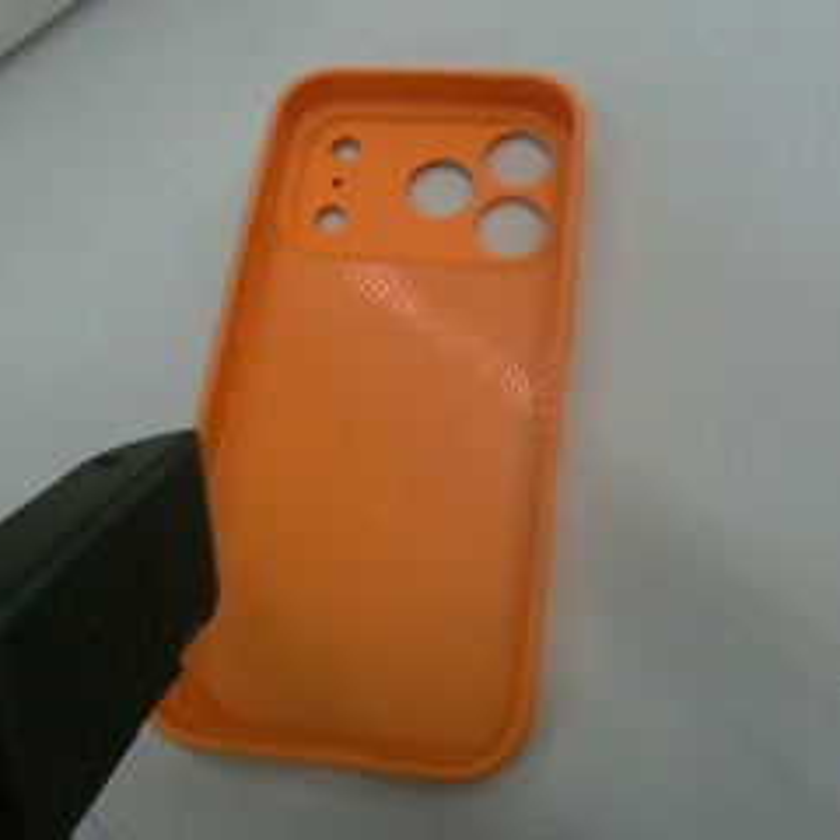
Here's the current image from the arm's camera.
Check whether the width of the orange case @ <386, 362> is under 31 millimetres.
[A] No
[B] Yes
[A] No
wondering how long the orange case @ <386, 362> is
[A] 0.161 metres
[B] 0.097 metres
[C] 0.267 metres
[A] 0.161 metres
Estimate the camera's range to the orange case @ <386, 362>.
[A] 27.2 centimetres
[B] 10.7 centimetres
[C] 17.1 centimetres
[C] 17.1 centimetres
